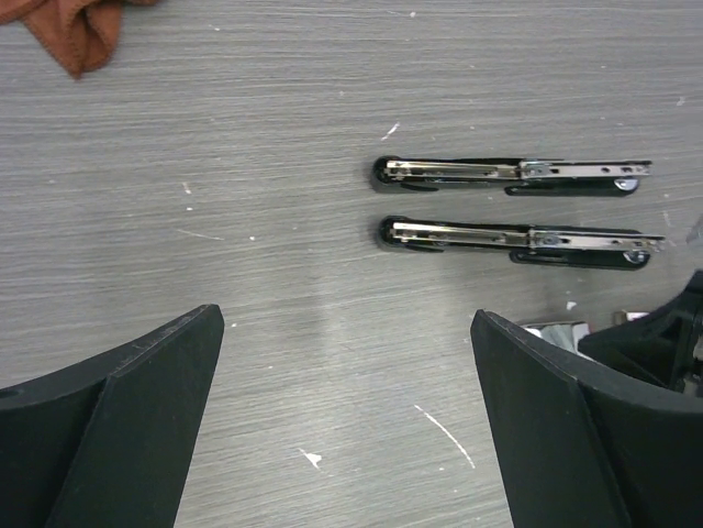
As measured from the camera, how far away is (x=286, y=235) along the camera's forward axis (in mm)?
367

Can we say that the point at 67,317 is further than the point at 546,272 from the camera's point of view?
No

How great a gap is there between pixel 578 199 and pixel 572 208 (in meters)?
0.012

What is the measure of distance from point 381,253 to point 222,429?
0.642 ft

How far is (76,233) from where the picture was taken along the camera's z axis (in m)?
0.333

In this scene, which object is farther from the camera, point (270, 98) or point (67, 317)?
point (270, 98)

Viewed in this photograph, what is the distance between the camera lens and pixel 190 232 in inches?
13.81

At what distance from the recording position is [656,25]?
0.476 meters

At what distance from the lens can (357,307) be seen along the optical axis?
0.373 metres

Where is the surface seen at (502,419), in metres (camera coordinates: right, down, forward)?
(0.042, 0.043, 0.119)

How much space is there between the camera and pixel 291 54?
384 millimetres

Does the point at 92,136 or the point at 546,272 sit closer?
the point at 92,136

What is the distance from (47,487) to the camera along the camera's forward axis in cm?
6.6

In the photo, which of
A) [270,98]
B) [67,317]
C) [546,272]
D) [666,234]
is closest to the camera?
[67,317]

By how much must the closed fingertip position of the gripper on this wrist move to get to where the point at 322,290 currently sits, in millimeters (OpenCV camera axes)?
(-23, 4, 219)

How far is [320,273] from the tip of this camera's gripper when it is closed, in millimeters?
222

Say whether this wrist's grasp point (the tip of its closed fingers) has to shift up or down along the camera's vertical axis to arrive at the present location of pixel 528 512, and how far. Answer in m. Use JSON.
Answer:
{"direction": "down", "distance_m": 0.042}

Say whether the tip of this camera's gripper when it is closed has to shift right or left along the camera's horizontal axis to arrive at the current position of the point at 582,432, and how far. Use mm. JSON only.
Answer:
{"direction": "right", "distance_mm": 45}

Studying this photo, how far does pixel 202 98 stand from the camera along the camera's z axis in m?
0.364

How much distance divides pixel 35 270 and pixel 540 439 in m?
0.365

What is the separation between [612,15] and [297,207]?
410mm

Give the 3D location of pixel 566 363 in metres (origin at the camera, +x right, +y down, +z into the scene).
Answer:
(0.047, 0.021, 0.094)

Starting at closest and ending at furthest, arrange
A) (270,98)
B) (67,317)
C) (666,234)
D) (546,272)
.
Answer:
1. (67,317)
2. (270,98)
3. (546,272)
4. (666,234)

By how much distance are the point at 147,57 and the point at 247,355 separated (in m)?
0.262

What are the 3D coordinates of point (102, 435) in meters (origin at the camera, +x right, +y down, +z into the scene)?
(-0.046, 0.031, 0.078)

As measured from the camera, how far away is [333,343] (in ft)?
1.200

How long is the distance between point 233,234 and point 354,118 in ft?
0.496
